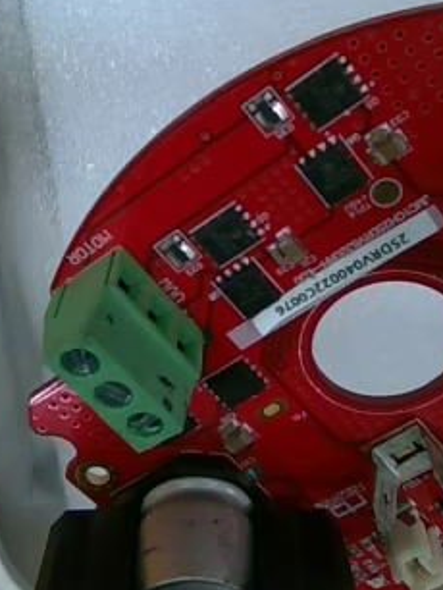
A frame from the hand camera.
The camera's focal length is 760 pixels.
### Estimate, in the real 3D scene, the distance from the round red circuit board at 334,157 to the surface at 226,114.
Approx. 0.013 metres

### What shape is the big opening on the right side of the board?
The opening is round.

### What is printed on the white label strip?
It has a line of dark letters and numbers printed along it.

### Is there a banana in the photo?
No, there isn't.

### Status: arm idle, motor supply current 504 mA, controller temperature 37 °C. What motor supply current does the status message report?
The motor supply current is reported as 504 mA.

